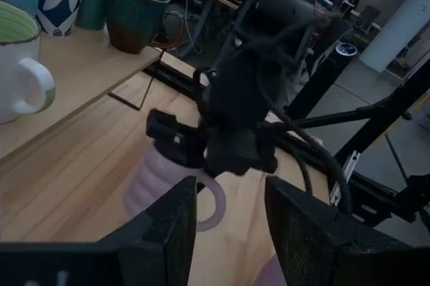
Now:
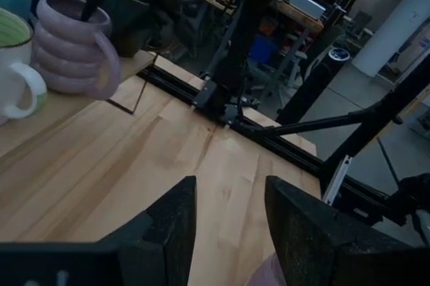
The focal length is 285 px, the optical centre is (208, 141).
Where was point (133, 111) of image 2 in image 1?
[140, 107]
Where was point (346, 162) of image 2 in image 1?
[354, 158]
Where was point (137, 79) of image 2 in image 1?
[144, 75]
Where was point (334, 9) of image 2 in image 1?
[342, 3]
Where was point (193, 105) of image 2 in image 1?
[200, 101]
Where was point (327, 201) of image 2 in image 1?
[334, 197]
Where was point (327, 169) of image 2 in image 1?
[335, 165]
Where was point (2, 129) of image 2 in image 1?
[11, 124]
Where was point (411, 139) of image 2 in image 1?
[419, 135]
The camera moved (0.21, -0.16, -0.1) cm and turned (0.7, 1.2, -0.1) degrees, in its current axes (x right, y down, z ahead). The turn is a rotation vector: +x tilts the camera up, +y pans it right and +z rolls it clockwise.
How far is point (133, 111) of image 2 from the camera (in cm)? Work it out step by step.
Match in image 1: (140, 107)
Lens distortion: small
Without the rotation = (140, 107) rotated by (-0.7, -1.2, 0.1) degrees = (134, 110)
Shift in x = 134 - 133 = 1 px, too small to triangulate
Depth: about 66.2 cm
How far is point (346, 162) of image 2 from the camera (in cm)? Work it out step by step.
Match in image 1: (354, 158)
Lens distortion: small
Without the rotation = (354, 158) rotated by (-0.7, -1.2, 0.1) degrees = (347, 162)
Shift in x = 347 - 346 = 1 px, too small to triangulate
Depth: about 74.7 cm
